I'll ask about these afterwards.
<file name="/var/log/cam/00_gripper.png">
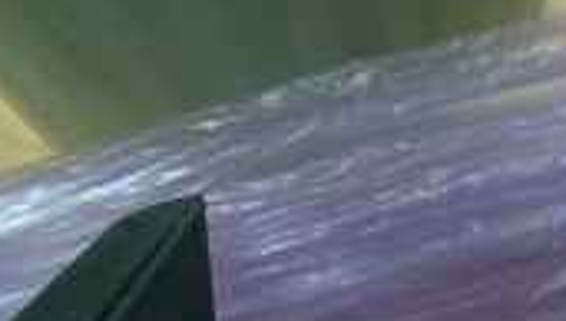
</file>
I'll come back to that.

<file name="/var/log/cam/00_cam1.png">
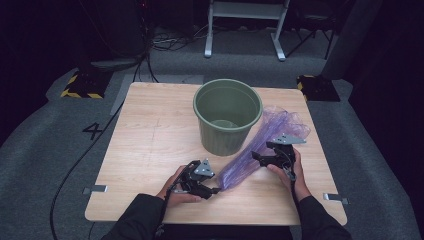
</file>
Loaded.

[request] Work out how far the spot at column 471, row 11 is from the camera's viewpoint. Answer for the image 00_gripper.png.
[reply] Maybe 16 centimetres.
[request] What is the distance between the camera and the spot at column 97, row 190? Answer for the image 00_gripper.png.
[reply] It's 18 centimetres away.
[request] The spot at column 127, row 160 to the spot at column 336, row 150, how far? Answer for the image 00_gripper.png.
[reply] About 5 centimetres.
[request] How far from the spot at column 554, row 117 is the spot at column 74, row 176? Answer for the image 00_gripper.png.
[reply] That's roughly 12 centimetres.
